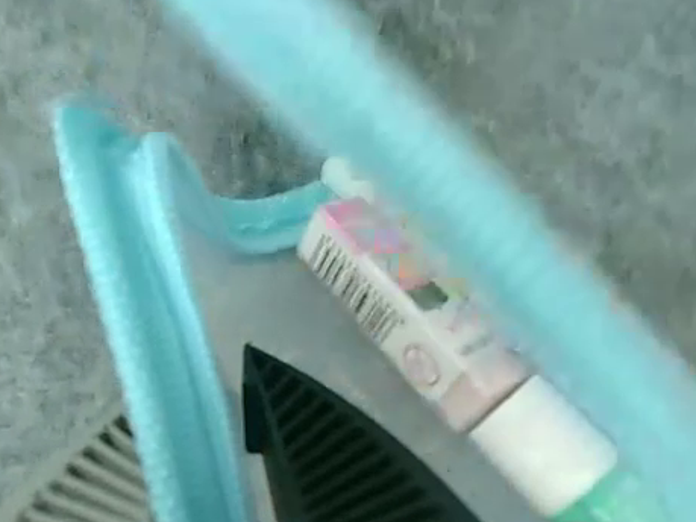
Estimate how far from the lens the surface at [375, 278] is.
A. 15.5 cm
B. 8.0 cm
A.
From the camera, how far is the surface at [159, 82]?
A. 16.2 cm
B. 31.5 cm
A.
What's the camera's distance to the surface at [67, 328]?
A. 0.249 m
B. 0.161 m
B.
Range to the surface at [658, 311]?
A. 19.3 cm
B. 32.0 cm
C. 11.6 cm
A.
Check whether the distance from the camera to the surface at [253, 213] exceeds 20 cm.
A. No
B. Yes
A.
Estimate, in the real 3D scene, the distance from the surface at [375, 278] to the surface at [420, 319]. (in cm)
1.4 cm.
